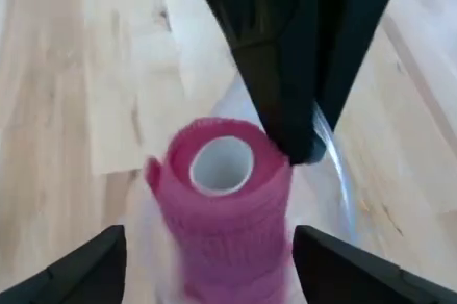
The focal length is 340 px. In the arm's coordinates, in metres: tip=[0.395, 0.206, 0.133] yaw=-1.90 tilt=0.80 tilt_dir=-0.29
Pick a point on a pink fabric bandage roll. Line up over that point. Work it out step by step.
Pink fabric bandage roll: pixel (222, 212)
Going straight down, the gripper lands at: (216, 245)
Error right in the picture ≈ 0.000 m
Error up in the picture ≈ 0.002 m
Picture right, in the arm's axes = (cos(yaw), sin(yaw)) = (cos(-1.90), sin(-1.90)) = (-0.323, -0.946)
Picture up, in the arm's axes = (-sin(yaw), cos(yaw)) = (0.946, -0.323)
Move = error right × picture right + error up × picture up = 0.000 × (-0.323, -0.946) + 0.002 × (0.946, -0.323) = (0.002, -0.001) m
New position = tip + move = (0.395, 0.206) + (0.002, -0.001) = (0.397, 0.205) m
Distance to move = √(0.002² + (-0.001)²) = 0.002 m
Lined up before the move (within 0.02 m)? 0.002 < 0.02, so yes
